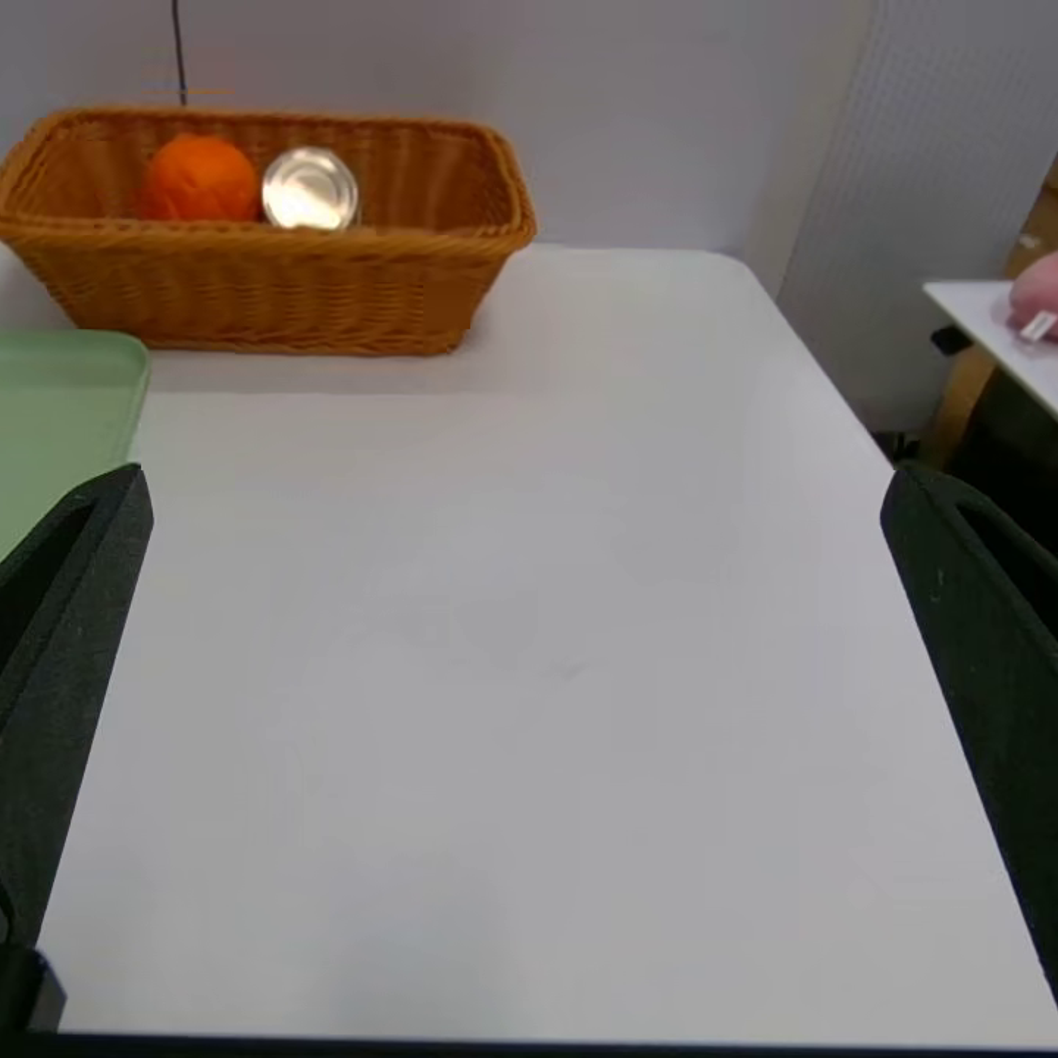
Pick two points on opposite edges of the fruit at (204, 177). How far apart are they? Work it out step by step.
Real size ~ 6.6 cm
Edge pixels: (146, 176), (258, 178)
Size in the image = sqrt((258 - 146)**2 + (178 - 176)**2) = 112 px
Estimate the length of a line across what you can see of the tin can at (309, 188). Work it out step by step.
Real size ~ 5.8 cm
Edge pixels: (262, 188), (357, 188)
Size in the image = 357 - 262 = 95 px
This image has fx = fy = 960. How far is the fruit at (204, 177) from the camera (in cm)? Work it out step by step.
Depth = focal length * real size / size in the image = 960 * 6.6 / 112 = 56.6 cm
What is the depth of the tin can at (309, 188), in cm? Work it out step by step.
Depth = focal length * real size / size in the image = 960 * 5.8 / 95 = 58.6 cm
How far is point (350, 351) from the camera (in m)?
0.548
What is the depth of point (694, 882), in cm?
31.4
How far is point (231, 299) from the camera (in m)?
0.510
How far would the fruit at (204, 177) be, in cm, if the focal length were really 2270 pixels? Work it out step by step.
Depth = focal length * real size / size in the image = 2270 * 6.6 / 112 = 133.8 cm
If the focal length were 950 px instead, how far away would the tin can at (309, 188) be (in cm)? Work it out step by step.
Depth = focal length * real size / size in the image = 950 * 5.8 / 95 = 58.0 cm
